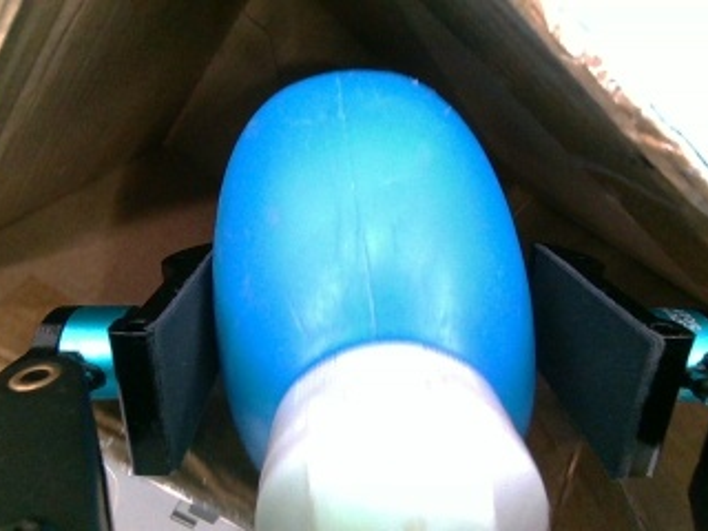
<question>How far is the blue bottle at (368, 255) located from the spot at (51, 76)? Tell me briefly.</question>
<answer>0.060 metres or so.</answer>
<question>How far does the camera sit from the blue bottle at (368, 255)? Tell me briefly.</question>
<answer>Depth: 0.069 metres.</answer>
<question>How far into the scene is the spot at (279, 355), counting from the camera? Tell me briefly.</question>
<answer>Roughly 0.068 metres from the viewpoint.</answer>
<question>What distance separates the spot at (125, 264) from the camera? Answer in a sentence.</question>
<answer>Its depth is about 0.123 metres.</answer>
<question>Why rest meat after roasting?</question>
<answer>So it keeps its juices</answer>
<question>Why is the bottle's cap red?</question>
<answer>It isn't red; the cap is white</answer>
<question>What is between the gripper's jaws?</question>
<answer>A blue bottle with a white cap</answer>
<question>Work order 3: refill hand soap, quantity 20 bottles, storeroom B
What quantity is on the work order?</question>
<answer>20 bottles</answer>
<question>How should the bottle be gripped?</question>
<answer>Gently, by both sides of its body</answer>
